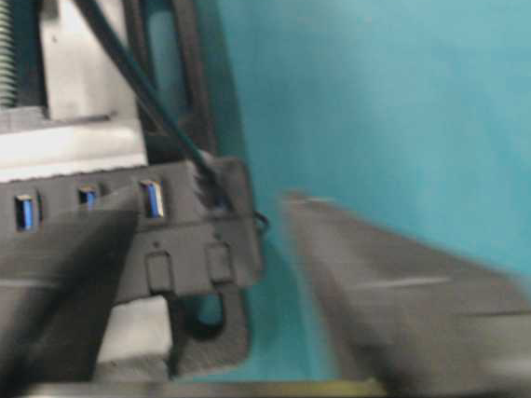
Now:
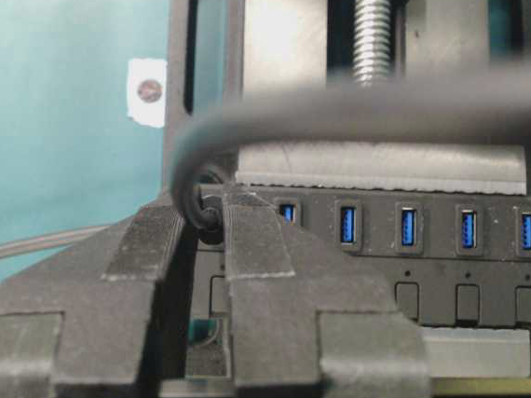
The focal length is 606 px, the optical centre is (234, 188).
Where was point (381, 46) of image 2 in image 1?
[2, 50]
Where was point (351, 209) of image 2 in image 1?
out of view
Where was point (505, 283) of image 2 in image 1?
[133, 254]
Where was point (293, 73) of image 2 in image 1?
out of view
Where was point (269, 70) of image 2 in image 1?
out of view
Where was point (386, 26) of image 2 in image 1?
[7, 32]
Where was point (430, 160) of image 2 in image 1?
[45, 147]
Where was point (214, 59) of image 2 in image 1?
out of view
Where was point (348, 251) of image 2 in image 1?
out of view
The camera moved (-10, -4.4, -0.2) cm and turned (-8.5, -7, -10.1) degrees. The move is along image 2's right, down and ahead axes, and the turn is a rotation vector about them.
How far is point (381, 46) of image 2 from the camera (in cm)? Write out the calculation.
In image 1: (2, 50)
Lens distortion: small
Corrected for the turn = (2, 50) rotated by (8.5, 7, 10.1) degrees = (110, -75)
Parallax in x = 110 - 381 = -271 px
Pixels from centre = 110 - 234 = -124 px
Depth = (focal length · move right - pixels from centre · move ahead) / parallax = (606 · (-10) - (-124) · (-0.2)) / (-271) = (-6060 - 24.8) / (-271) = -6084.8 / (-271) = 22.5 cm
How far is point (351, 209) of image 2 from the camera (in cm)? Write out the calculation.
In image 1: out of view, so can't triangulate
Depth ≈ 20.5 cm
